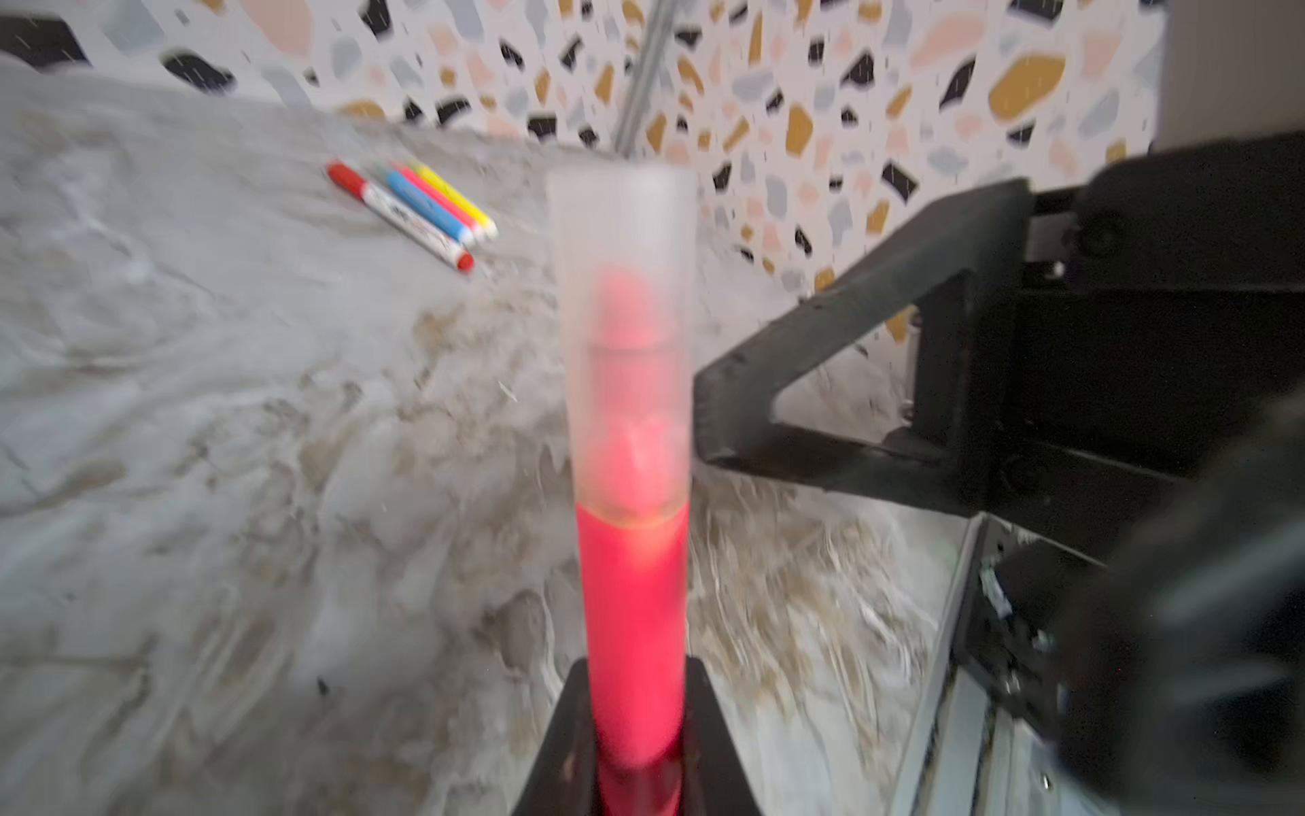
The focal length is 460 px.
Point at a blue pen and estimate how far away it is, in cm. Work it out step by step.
Position in the image: (428, 208)
Endpoints: (386, 174), (472, 243)
Apparent size = √((472 − 386)² + (243 − 174)²) = 110 px
True size ≈ 10.4 cm
Depth = focal length × true size / apparent size = 460 × 10.4 / 110 = 43.5 cm
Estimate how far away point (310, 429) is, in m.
0.240
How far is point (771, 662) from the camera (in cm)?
26.0
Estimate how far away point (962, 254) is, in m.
0.092
